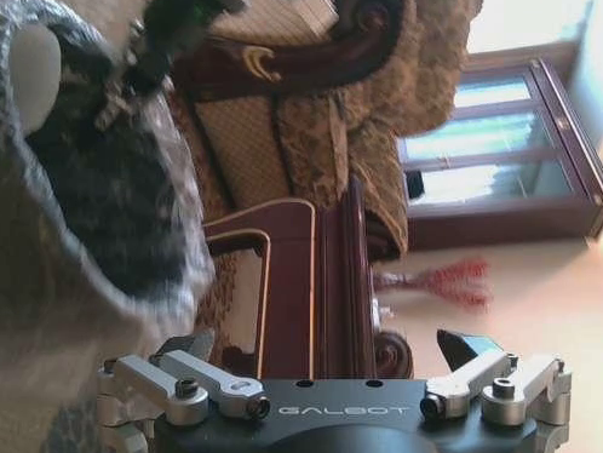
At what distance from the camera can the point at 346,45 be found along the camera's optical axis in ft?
3.99

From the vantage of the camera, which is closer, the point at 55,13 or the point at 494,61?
the point at 55,13

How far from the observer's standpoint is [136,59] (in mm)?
385

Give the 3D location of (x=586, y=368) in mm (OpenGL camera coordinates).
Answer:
(1716, -857, -2813)

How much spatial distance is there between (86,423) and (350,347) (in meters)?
0.49

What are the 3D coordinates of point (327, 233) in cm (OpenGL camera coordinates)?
(5.4, -1.4, -98.5)

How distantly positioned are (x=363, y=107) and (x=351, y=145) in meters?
0.21

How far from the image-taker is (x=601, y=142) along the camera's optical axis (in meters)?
3.58

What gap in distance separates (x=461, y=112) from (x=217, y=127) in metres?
2.75

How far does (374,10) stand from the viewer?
3.744 feet

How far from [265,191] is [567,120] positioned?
280.6cm

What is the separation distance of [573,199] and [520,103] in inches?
39.46

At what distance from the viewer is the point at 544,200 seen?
3.09m

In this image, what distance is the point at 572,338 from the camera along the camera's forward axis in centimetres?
293.4

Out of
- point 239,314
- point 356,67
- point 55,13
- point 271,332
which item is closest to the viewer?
point 55,13

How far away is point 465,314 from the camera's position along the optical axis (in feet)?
10.29

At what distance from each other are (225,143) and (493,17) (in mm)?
3157

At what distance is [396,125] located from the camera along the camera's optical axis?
217.7cm

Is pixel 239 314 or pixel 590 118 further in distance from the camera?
pixel 590 118

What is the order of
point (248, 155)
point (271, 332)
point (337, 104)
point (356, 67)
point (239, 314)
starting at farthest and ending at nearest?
point (239, 314) > point (248, 155) > point (337, 104) > point (356, 67) > point (271, 332)

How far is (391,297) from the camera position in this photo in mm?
3287

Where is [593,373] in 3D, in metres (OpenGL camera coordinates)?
(1.744, -0.879, -2.787)

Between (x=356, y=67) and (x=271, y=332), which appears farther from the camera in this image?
(x=356, y=67)
